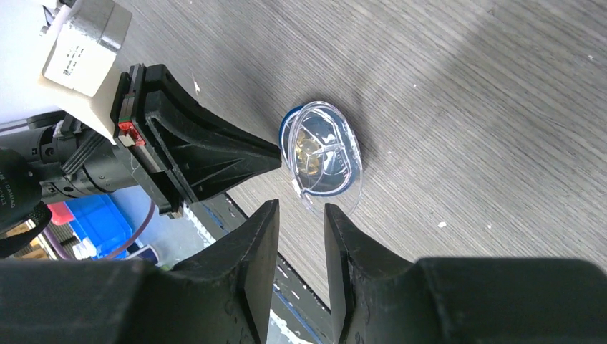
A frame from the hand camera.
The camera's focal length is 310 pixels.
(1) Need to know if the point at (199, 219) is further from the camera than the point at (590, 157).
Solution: Yes
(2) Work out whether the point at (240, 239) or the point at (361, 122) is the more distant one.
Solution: The point at (361, 122)
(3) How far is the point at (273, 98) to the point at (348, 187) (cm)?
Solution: Approx. 10.1 centimetres
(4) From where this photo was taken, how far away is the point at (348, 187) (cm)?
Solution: Approx. 23.7 centimetres
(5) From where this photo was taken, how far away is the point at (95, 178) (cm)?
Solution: Approx. 21.5 centimetres
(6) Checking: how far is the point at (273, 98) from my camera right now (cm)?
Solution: Approx. 26.7 centimetres
